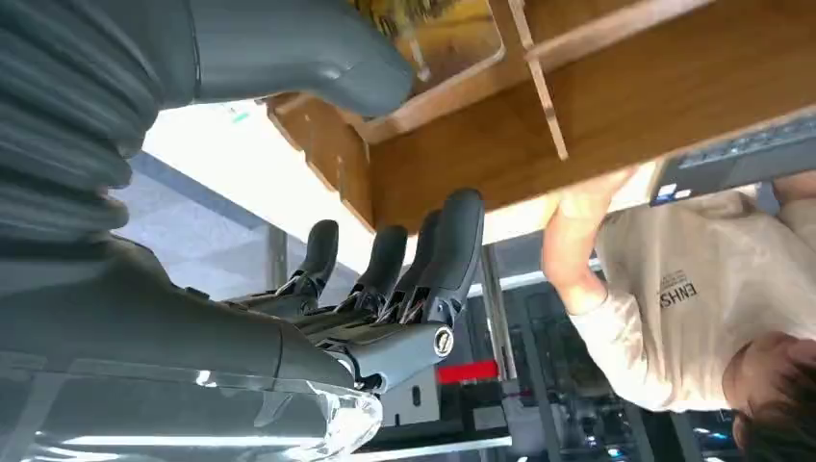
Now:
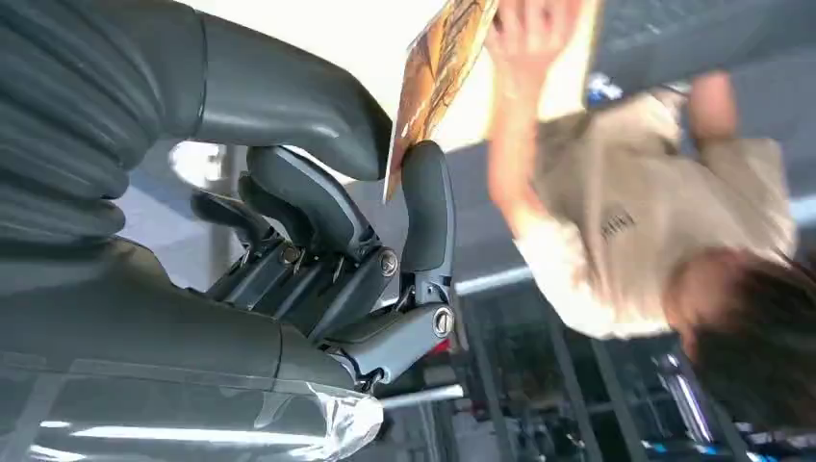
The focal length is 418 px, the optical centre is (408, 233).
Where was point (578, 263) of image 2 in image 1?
[633, 337]
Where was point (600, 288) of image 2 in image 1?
[656, 364]
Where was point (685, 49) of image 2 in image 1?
[770, 157]
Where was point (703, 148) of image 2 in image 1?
[786, 204]
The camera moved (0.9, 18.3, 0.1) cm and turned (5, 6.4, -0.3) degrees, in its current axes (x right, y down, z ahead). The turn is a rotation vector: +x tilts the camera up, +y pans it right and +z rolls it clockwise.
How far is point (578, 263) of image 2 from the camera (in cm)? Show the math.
Match in image 1: (633, 337)
Lens distortion: small
Corrected for the turn = (633, 337) rotated by (-5, -6.4, 0.3) degrees = (580, 371)
Disparity in y = 371 - 263 = 108 px
Pixels from centre = 371 - 233 = 138 px
Depth = (focal length * move down - pixels from centre * move ahead) / disparity = (418 * 18.3 - 138 * 0.1) / 108 = (7649.4 - 13.8) / 108 = 7635.6 / 108 = 70.7 cm
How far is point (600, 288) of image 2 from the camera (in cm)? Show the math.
Match in image 1: (656, 364)
Lens distortion: small
Corrected for the turn = (656, 364) rotated by (-5, -6.4, 0.3) degrees = (602, 398)
Disparity in y = 398 - 288 = 110 px
Pixels from centre = 398 - 233 = 165 px
Depth = (focal length * move down - pixels from centre * move ahead) / disparity = (418 * 18.3 - 165 * 0.1) / 110 = (7649.4 - 16.5) / 110 = 7632.9 / 110 = 69.4 cm
